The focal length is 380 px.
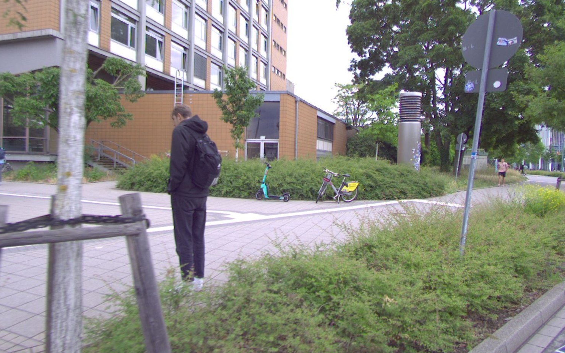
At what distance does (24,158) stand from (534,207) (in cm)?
2309

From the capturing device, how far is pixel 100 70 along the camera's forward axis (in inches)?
70.9

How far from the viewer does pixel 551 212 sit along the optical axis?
300 inches

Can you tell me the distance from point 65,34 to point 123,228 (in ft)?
18.5

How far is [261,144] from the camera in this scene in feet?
70.9

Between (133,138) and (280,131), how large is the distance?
9.27m

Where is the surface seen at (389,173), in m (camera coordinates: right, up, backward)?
(4.08, 0.14, -14.63)

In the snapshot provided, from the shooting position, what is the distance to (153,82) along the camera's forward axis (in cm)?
3012

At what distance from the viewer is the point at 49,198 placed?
10941 mm

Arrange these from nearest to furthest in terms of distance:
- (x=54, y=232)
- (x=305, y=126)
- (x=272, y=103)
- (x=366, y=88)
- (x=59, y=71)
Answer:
(x=54, y=232) < (x=59, y=71) < (x=272, y=103) < (x=305, y=126) < (x=366, y=88)

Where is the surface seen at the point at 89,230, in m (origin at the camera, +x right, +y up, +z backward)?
(-3.38, -0.92, -6.48)

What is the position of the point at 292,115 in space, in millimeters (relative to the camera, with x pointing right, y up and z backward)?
(597, 3458, -22017)

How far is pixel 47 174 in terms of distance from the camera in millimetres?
17296

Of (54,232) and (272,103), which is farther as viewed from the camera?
(272,103)

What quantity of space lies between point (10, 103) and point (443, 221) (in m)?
20.1

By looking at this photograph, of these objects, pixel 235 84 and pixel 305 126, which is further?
pixel 305 126

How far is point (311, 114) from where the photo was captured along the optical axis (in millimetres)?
25533

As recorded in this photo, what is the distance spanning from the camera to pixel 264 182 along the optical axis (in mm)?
12783

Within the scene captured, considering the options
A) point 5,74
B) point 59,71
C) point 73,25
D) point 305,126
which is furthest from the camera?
point 305,126

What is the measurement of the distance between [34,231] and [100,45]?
5.68 metres

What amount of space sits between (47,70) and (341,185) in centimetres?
1526

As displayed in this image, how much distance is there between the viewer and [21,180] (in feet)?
55.0

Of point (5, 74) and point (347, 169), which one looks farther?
point (5, 74)
